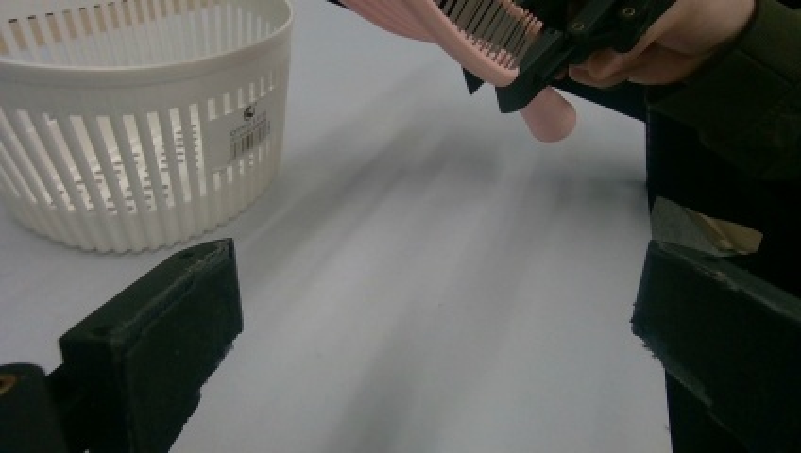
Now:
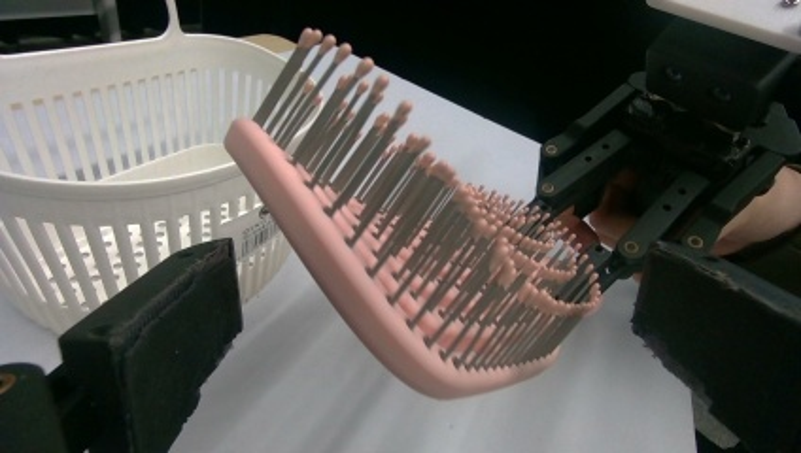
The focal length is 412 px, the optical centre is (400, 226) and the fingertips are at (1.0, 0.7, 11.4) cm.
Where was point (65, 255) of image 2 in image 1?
[67, 150]
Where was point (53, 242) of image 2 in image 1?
[55, 135]
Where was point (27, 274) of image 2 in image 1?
[32, 174]
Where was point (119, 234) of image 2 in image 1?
[116, 126]
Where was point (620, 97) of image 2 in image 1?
out of view
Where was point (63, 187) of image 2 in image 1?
[60, 73]
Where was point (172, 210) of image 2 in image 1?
[163, 101]
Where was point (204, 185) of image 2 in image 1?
[193, 76]
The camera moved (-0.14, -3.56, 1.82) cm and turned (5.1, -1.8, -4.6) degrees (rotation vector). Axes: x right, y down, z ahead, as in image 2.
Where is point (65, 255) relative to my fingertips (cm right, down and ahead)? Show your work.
In image 1: (67, 150)
Lens distortion: small
With the camera's turn undone = (67, 150) rotated by (-5.1, 1.8, 4.6) degrees = (98, 164)
Disparity in y = 164 - 255 = -91 px
Pixels from centre = 164 - 226 = -62 px
Depth = (focal length * move down - pixels from centre * move ahead) / disparity = (412 * (-3.56) - (-62) * 1.82) / (-91) = (-1466.72 - (-112.84)) / (-91) = -1353.88 / (-91) = 14.9 cm
Right of the camera ≈ -12.3 cm
Down from the camera ≈ 1.1 cm
From the fingertips = (right, down, depth) - fingertips = (-12.3, 1.1, 14.9) - (1.0, 0.7, 11.4) = (-13.3, 0.4, 3.5) cm
Between the fingers? no
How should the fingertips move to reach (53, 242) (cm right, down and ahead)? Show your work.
In image 1: (55, 135)
Lens distortion: small
With the camera's turn undone = (55, 135) rotated by (-5.1, 1.8, 4.6) degrees = (89, 149)
Disparity in y = 149 - 242 = -93 px
Pixels from centre = 149 - 226 = -77 px
Depth = (focal length * move down - pixels from centre * move ahead) / disparity = (412 * (-3.56) - (-77) * 1.82) / (-93) = (-1466.72 - (-140.14)) / (-93) = -1326.58 / (-93) = 14.3 cm
Right of the camera ≈ -12.2 cm
Down from the camera ≈ 0.6 cm
From the fingertips = (right, down, depth) - fingertips = (-12.2, 0.6, 14.3) - (1.0, 0.7, 11.4) = (-13.2, -0.1, 2.9) cm
Between the fingers? no
